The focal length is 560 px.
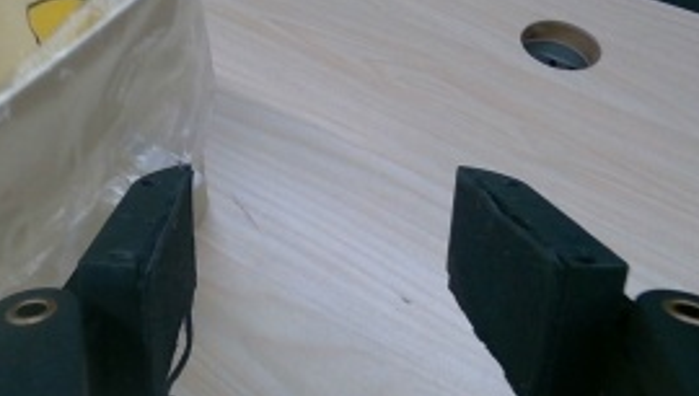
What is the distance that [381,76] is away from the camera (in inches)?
13.81

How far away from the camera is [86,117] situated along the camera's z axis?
15.6cm

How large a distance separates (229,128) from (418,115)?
11.0 centimetres

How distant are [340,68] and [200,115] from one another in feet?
0.558

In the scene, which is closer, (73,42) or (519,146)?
(73,42)

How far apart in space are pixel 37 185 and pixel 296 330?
0.447 feet

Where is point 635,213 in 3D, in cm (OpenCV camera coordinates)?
(14.3, 0.7, 30.8)

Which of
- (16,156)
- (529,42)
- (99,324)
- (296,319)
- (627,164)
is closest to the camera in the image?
(99,324)

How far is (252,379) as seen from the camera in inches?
9.39

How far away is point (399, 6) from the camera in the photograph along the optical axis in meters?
0.393

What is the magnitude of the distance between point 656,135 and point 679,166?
0.022 metres

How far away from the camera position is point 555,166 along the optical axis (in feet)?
1.053

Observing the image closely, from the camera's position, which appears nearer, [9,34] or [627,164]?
[9,34]

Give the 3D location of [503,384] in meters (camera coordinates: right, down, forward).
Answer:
(0.063, 0.078, 0.250)

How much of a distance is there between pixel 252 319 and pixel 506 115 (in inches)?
7.50

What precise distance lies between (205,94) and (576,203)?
0.668ft

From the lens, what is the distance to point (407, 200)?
0.299 m

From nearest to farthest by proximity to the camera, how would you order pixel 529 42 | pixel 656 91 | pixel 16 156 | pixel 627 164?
pixel 16 156 → pixel 627 164 → pixel 656 91 → pixel 529 42

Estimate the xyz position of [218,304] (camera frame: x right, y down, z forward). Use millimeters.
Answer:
(-61, 49, 256)

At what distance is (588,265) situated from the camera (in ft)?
0.243

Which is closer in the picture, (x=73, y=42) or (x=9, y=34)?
(x=73, y=42)

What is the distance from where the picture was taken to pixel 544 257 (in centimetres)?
7.7

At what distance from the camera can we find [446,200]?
301 mm
